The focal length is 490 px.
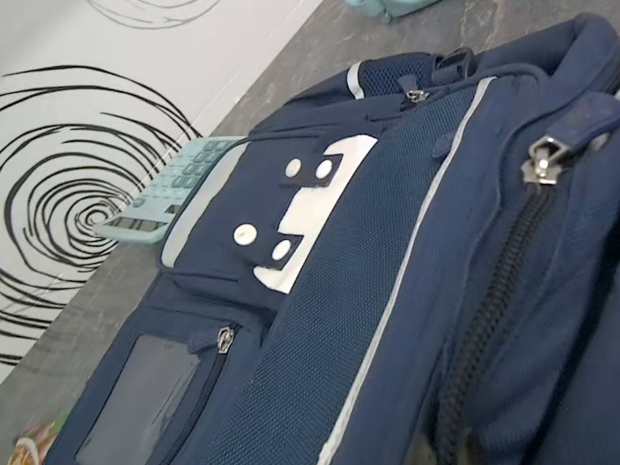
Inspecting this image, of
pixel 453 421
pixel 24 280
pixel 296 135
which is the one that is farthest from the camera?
pixel 24 280

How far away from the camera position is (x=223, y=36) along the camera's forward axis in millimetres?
666

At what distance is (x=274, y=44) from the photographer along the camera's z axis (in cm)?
69.5

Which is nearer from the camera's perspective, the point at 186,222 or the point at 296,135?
the point at 296,135

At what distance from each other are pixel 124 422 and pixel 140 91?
0.413 meters

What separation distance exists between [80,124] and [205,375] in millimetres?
416

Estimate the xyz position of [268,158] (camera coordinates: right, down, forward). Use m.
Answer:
(-0.028, -0.056, 0.401)

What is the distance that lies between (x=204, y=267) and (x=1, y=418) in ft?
1.099

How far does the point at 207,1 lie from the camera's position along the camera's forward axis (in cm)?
64.5

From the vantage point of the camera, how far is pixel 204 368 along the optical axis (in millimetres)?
316

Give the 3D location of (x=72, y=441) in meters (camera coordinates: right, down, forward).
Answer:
(-0.135, 0.115, 0.360)

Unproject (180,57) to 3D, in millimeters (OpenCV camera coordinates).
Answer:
(-151, -206, 652)

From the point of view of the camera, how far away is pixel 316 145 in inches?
14.31

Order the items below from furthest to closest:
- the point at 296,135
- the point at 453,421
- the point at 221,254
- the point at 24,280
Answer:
the point at 24,280 > the point at 296,135 > the point at 221,254 > the point at 453,421

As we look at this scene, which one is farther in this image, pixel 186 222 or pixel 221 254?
pixel 186 222

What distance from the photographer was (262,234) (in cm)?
34.7

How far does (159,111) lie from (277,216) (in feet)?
1.226

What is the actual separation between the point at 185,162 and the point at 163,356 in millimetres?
289

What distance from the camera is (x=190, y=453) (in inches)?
11.56

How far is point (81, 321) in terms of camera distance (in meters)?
0.588

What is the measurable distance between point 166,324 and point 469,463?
307 mm

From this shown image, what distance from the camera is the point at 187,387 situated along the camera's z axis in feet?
1.045
